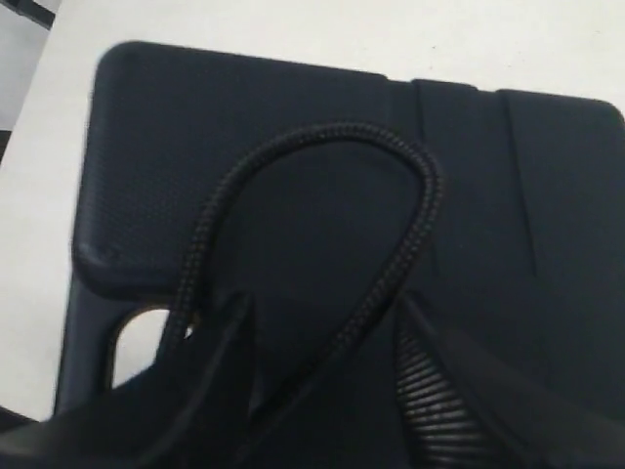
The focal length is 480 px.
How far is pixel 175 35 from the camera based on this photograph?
461 mm

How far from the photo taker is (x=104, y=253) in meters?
0.121

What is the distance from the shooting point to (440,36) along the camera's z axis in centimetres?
32.1

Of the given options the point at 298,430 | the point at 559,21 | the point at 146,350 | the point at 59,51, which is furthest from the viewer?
the point at 59,51

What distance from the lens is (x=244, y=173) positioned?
126mm

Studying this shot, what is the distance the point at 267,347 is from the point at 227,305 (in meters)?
0.023

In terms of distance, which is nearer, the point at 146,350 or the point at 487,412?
the point at 487,412

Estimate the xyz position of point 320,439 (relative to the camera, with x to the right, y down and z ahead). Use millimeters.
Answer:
(2, 55, 120)

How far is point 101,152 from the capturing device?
0.424 ft

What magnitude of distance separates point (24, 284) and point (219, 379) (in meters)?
0.481

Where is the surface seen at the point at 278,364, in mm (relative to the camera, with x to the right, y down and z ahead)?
(-8, 38, 121)

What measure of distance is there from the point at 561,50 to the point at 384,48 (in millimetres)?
115

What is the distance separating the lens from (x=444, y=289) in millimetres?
132

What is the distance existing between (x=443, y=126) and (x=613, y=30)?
184mm

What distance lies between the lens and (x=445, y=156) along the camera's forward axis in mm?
145

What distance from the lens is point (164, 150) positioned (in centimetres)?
13.3

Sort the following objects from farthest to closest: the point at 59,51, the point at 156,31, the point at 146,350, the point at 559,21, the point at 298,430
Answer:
the point at 59,51 → the point at 156,31 → the point at 146,350 → the point at 559,21 → the point at 298,430

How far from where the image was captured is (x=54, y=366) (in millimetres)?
423

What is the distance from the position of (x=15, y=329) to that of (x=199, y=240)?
44.5cm

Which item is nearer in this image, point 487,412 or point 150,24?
point 487,412

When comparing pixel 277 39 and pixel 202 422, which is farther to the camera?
pixel 277 39

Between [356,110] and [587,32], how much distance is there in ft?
0.658

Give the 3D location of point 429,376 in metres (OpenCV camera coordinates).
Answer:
(0.022, 0.030, 0.089)
